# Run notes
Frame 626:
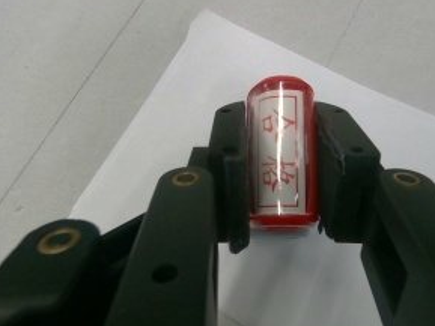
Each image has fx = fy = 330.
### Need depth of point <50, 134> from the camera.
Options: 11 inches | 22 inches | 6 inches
6 inches

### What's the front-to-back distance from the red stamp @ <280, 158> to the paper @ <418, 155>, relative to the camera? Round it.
1 inch.

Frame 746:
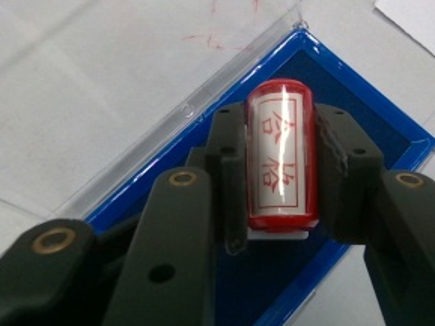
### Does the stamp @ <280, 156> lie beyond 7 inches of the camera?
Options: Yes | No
No

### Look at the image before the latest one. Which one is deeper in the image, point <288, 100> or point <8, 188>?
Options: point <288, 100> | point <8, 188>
point <8, 188>

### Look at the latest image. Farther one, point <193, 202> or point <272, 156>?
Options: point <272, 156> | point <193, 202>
point <272, 156>

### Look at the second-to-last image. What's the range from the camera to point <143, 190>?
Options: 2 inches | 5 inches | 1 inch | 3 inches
5 inches

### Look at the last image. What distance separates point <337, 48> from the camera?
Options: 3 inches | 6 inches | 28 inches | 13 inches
6 inches

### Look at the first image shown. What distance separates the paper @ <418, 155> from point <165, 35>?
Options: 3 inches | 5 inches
5 inches

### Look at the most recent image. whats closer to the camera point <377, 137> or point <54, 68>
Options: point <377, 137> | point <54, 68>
point <377, 137>

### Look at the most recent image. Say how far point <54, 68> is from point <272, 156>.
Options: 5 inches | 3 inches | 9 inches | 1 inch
5 inches

